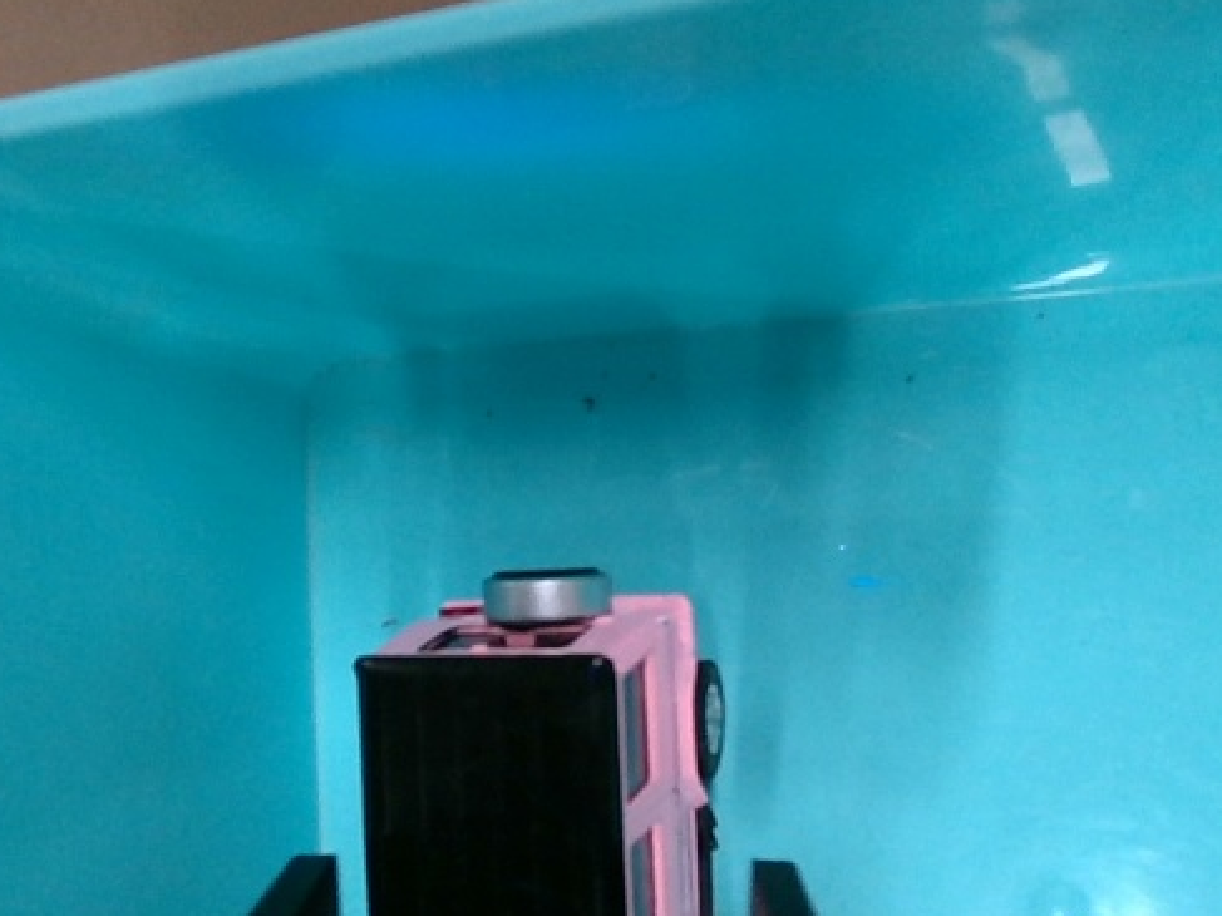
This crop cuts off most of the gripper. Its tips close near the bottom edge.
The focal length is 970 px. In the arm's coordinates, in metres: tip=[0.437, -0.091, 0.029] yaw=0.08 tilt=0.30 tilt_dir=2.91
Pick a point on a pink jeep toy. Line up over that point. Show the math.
Pink jeep toy: at (533, 872)
Going straight down, the gripper lands at: (549, 902)
Gap right in the picture ~ 0.006 m
Gap up in the picture ~ 0.015 m
Picture right, in the arm's axes = (cos(yaw), sin(yaw)) = (cos(0.08), sin(0.08)) = (0.997, 0.080)
Picture up, in the arm's axes = (-sin(yaw), cos(yaw)) = (-0.080, 0.997)
Move = gap right * picture right + gap up * picture up = 0.006 * (0.997, 0.080) + 0.015 * (-0.080, 0.997) = (0.005, 0.015) m
Target = tip + move = (0.437, -0.091) + (0.005, 0.015) = (0.442, -0.076) m
Distance to move = sqrt(0.005**2 + 0.015**2) = 0.016 m
Lined up before the move (within 0.02 m)? 0.016 < 0.02, so yes
